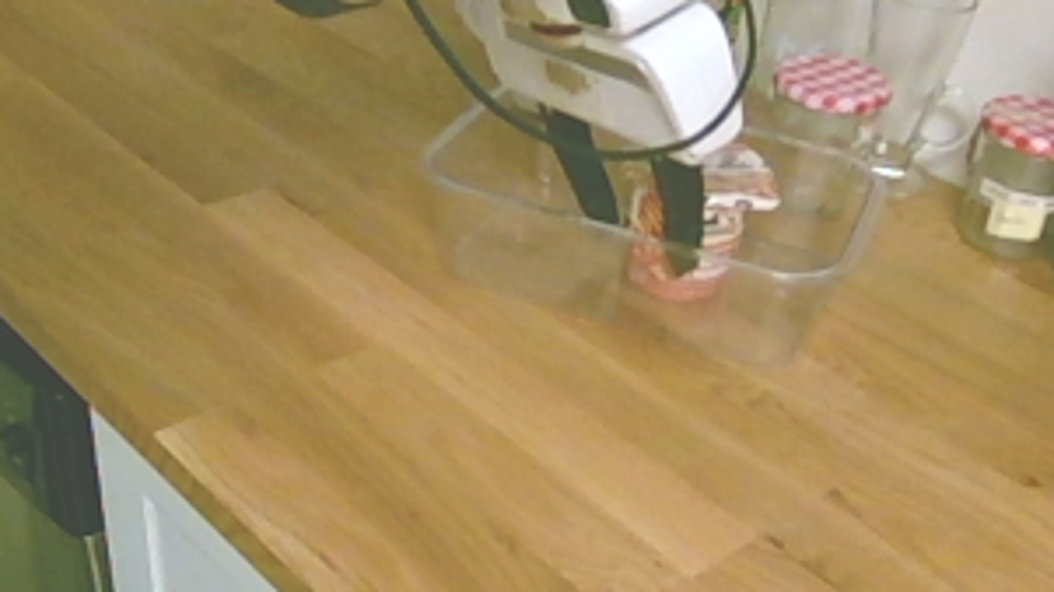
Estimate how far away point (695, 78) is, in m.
0.691
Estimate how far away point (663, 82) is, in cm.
68.8
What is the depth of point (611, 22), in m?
0.678
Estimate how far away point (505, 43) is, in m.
0.823
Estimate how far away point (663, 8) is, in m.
0.674
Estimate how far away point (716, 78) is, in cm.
69.7
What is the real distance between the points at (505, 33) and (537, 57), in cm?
3.1
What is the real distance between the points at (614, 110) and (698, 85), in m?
0.075
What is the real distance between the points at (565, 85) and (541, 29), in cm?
5.0
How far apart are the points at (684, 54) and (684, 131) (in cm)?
3.9
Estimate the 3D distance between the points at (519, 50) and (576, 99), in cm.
5.3
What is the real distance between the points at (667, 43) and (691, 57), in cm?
1.5
